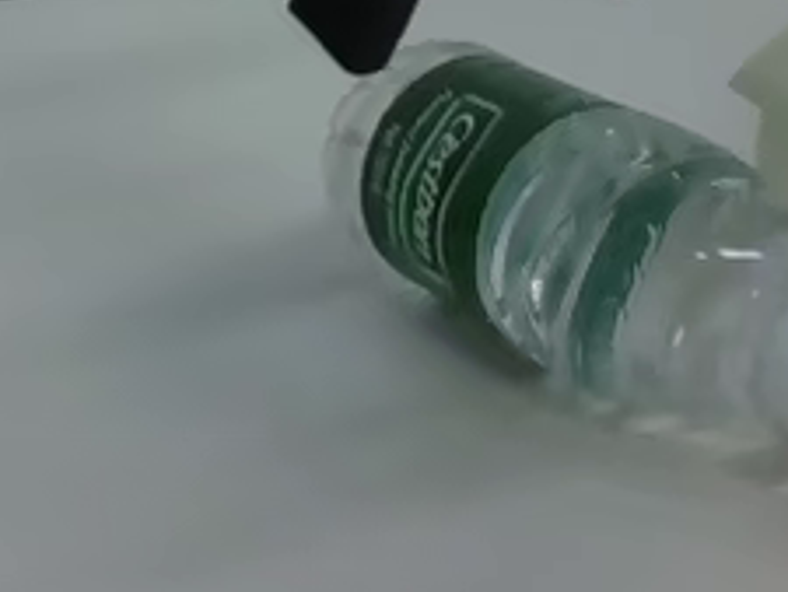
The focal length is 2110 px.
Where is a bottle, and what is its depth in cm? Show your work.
Location: (628, 250)
Edge pixels: (557, 386), (716, 147)
Apparent span = sqrt((716 - 557)**2 + (386 - 147)**2) = 287 px
Actual span ~ 6.2 cm
Depth = focal length * actual span / apparent span = 2110 * 6.2 / 287 = 45.6 cm
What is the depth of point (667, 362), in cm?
43.1
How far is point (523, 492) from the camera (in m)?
0.431
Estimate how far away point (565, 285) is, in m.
0.446
